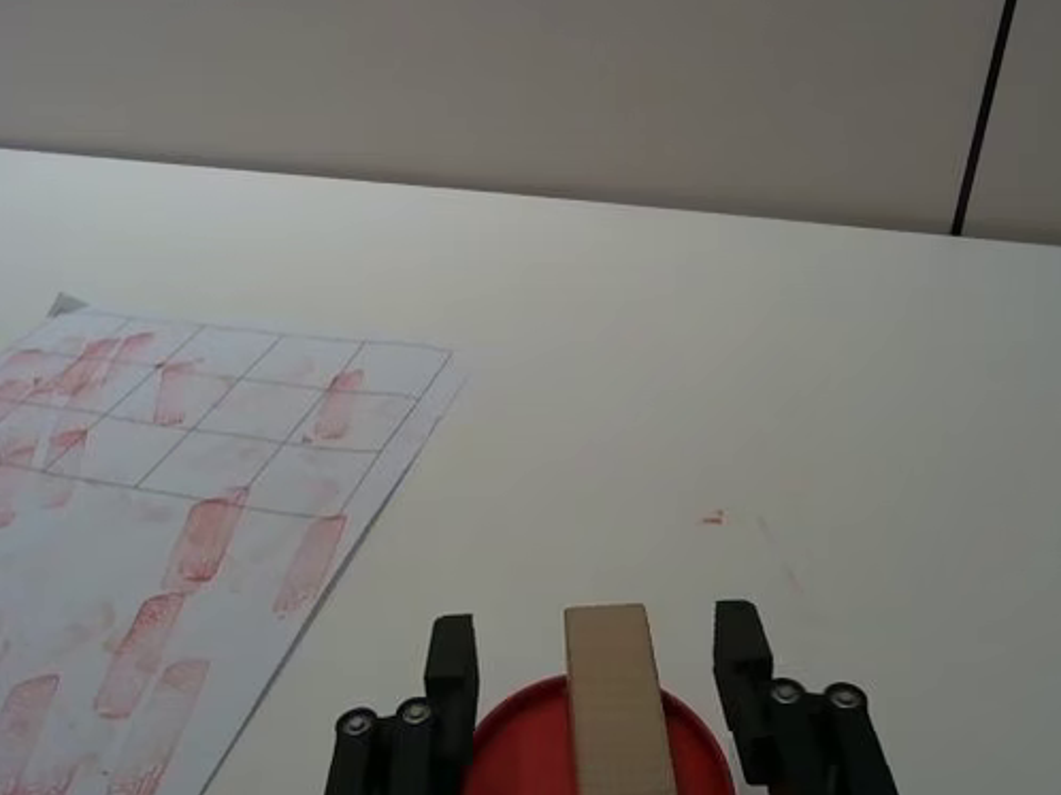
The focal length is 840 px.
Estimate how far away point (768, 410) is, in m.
0.30
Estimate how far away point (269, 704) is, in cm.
21.7
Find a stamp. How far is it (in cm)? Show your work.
Pixel: (618, 715)
Opposite edges: (570, 712), (661, 702)
Apparent size = sqrt((661 - 570)^2 + (712 - 702)^2) = 92 px
Actual size: about 1.6 cm
Depth = focal length * actual size / apparent size = 840 * 1.6 / 92 = 14.6 cm
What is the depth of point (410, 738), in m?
0.14
